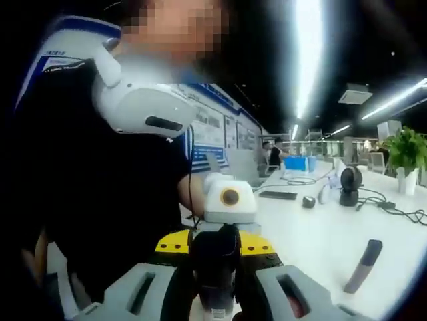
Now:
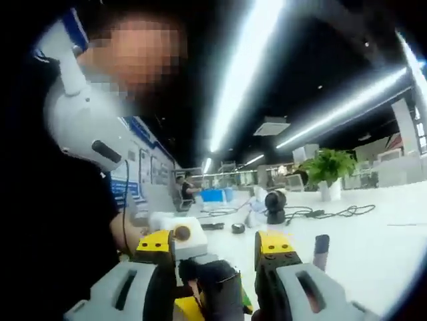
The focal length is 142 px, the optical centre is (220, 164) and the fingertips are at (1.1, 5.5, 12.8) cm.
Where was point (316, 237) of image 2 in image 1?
[369, 242]
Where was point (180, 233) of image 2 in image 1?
[228, 196]
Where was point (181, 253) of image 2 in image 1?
[226, 216]
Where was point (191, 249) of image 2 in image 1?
[236, 214]
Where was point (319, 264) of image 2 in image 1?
[359, 277]
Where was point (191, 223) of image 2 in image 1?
[241, 187]
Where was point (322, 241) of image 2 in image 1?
[372, 249]
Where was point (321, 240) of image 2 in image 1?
[372, 248]
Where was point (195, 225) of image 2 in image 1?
[245, 191]
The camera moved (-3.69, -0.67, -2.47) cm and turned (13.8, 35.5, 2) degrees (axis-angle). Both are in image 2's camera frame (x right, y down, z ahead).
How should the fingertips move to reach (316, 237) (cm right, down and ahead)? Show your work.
Match in image 1: (369, 242)
Lens distortion: too large to triangulate
Depth ≈ 16.5 cm
Right of the camera ≈ 15.4 cm
Down from the camera ≈ 11.6 cm
From the fingertips = (right, down, depth) − fingertips = (15.4, 11.6, 16.5) − (1.1, 5.5, 12.8) = (14.3, 6.1, 3.7) cm
Between the fingers? no
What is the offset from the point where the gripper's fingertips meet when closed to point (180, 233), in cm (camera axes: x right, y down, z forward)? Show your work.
Match in image 1: (228, 196)
Lens distortion: too large to triangulate
Depth ≈ 17.7 cm
Right of the camera ≈ -5.6 cm
Down from the camera ≈ 9.6 cm
From the fingertips = (right, down, depth) − fingertips = (-5.6, 9.6, 17.7) − (1.1, 5.5, 12.8) = (-6.7, 4.1, 4.9) cm
Between the fingers? no
